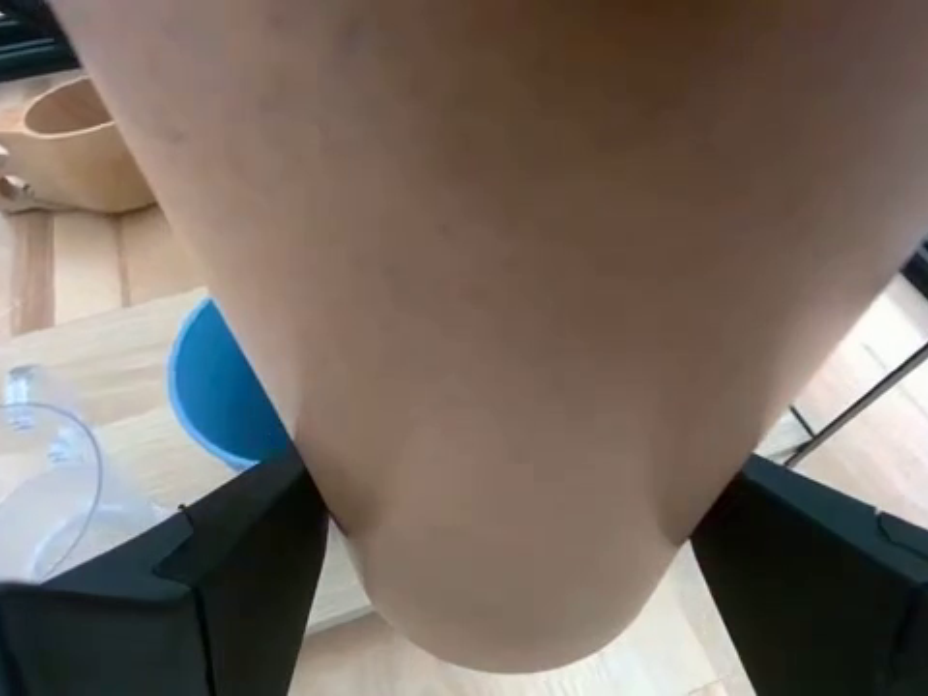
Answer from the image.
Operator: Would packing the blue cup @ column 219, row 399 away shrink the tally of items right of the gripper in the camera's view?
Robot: no
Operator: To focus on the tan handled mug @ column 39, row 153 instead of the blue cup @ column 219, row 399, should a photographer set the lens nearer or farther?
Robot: farther
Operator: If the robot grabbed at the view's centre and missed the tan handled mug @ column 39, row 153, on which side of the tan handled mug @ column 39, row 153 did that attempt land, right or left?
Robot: right
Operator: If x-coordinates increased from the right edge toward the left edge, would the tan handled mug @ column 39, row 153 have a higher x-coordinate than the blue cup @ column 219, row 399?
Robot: yes
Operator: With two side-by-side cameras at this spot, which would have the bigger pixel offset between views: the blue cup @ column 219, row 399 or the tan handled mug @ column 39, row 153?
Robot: the blue cup
